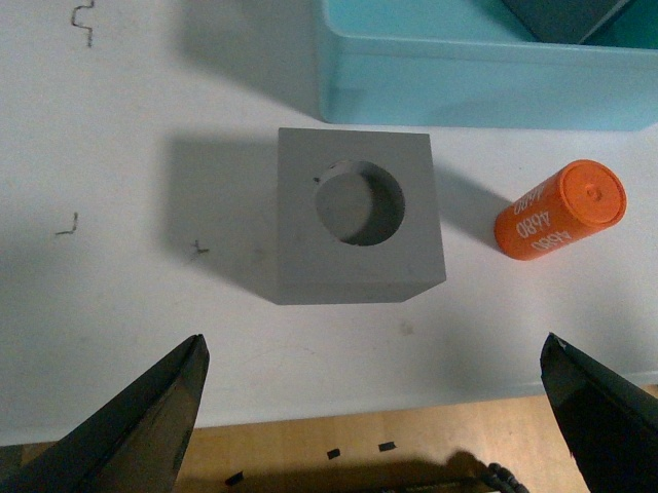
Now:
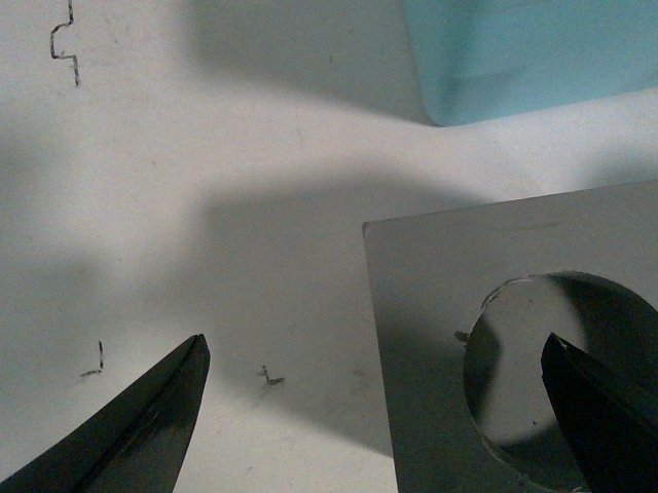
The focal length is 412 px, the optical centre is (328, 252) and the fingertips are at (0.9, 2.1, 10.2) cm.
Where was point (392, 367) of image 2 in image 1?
[283, 185]
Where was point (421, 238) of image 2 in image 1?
[304, 137]
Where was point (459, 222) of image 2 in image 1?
[322, 134]
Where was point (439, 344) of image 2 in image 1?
[305, 181]
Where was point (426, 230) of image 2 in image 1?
[307, 134]
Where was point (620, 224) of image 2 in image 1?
[392, 146]
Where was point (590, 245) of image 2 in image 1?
[376, 154]
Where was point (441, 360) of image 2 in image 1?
[306, 187]
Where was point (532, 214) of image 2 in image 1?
[354, 136]
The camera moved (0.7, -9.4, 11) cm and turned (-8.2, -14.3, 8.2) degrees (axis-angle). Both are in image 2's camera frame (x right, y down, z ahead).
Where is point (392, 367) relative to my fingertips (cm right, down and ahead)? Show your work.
Match in image 1: (283, 185)
Lens distortion: small
Corrected for the turn = (283, 185) rotated by (8.2, 14.3, -8.2) degrees = (373, 122)
Parallax in y = 122 - 367 = -245 px
Pixels from centre = 122 - 252 = -130 px
Depth = (focal length * move down - pixels from centre * move ahead) / parallax = (412 * (-9.4) - (-130) * 11) / (-245) = (-3872.8 - (-1430)) / (-245) = -2442.8 / (-245) = 10.0 cm
Right of the camera = (x - centre x) * depth / focal length = (392 - 328) * 10.0 / 412 = 1.6 cm
Down from the camera = (y - centre y) * depth / focal length = (367 - 252) * 10.0 / 412 = 2.8 cm
From the fingertips = (right, down, depth) - fingertips = (1.6, 2.8, 10.0) - (0.9, 2.1, 10.2) = (0.7, 0.7, -0.2) cm
Would closing now pinch that exact spot? yes
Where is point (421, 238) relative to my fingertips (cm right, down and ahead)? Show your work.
Match in image 1: (304, 137)
Lens distortion: small
Corrected for the turn = (304, 137) rotated by (8.2, 14.3, -8.2) degrees = (387, 66)
Parallax in y = 66 - 238 = -172 px
Pixels from centre = 66 - 252 = -186 px
Depth = (focal length * move down - pixels from centre * move ahead) / parallax = (412 * (-9.4) - (-186) * 11) / (-172) = (-3872.8 - (-2046)) / (-172) = -1826.8 / (-172) = 10.6 cm
Right of the camera = (x - centre x) * depth / focal length = (421 - 328) * 10.6 / 412 = 2.4 cm
Down from the camera = (y - centre y) * depth / focal length = (238 - 252) * 10.6 / 412 = -0.4 cm
From the fingertips = (right, down, depth) - fingertips = (2.4, -0.4, 10.6) - (0.9, 2.1, 10.2) = (1.5, -2.5, 0.4) cm
Would closing now pinch that exact spot? no
